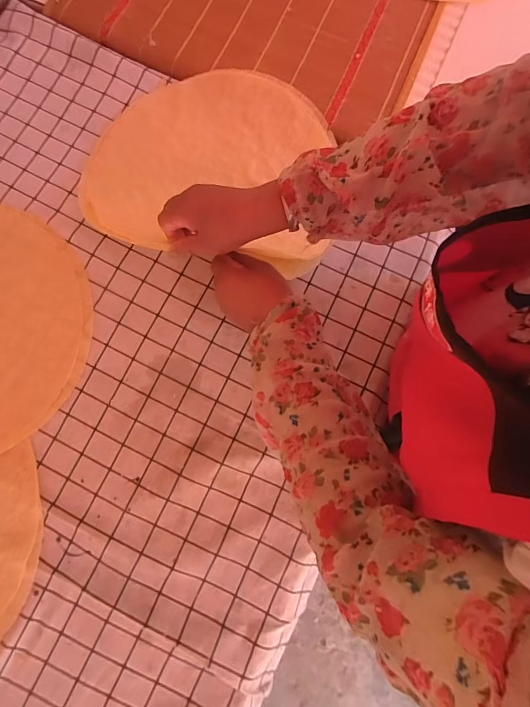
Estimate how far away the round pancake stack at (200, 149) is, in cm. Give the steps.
Edges: (96, 144), (333, 144)
True size: about 33.2 cm
Size in the image = 333 - 96 = 237 px
Focal length: about 380 px
Distance from the camera = focal length * true size / size in the image = 380 * 33.2 / 237 = 53.2 cm
